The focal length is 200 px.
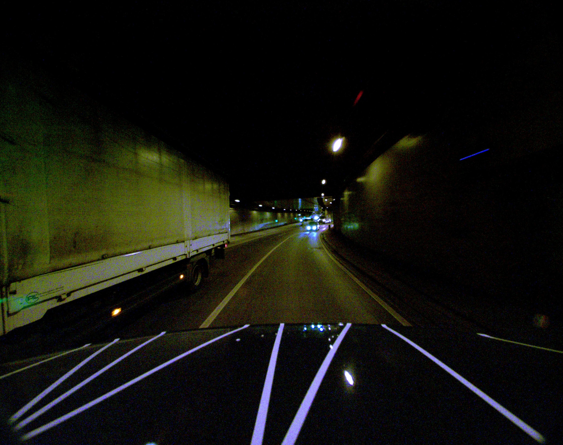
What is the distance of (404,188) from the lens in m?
6.19

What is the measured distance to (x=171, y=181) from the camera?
11.4ft

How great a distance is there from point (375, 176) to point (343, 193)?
32.3 ft

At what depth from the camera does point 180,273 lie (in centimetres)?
409

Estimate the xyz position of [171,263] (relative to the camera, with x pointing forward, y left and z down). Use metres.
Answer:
(3.38, 1.90, 0.66)

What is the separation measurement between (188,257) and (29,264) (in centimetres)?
245

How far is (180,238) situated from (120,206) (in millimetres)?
1328

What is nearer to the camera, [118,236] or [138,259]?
[118,236]

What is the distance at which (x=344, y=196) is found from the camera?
1777cm

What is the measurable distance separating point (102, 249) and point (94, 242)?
125 millimetres

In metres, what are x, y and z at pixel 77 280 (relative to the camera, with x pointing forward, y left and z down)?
(1.90, 1.98, 0.53)

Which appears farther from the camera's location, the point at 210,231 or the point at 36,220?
the point at 210,231

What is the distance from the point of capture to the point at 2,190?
143 cm

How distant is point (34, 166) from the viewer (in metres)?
1.60

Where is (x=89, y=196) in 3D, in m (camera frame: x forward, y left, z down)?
(2.03, 1.98, -0.29)

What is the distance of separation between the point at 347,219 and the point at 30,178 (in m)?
16.6

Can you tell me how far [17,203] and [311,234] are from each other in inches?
993

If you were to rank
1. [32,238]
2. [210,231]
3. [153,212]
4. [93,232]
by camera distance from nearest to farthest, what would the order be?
[32,238] < [93,232] < [153,212] < [210,231]

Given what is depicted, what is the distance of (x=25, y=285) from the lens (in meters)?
1.53

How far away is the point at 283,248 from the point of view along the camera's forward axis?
13.2 m

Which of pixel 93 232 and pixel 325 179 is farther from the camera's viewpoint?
pixel 325 179

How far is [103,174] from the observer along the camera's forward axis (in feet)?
7.21

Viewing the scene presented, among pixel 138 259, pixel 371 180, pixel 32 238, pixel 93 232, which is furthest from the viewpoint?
pixel 371 180
